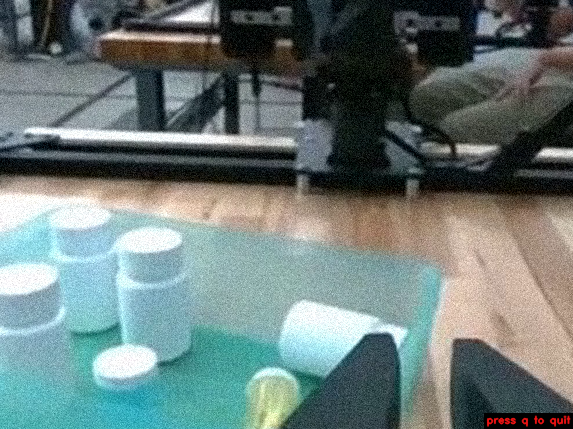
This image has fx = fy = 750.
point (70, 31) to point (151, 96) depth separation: 119.7 in
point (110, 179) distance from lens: 31.5 in
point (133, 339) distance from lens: 17.9 in
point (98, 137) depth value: 34.5 in
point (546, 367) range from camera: 17.7 in
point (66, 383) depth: 16.2 in
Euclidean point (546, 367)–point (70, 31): 185.9 in
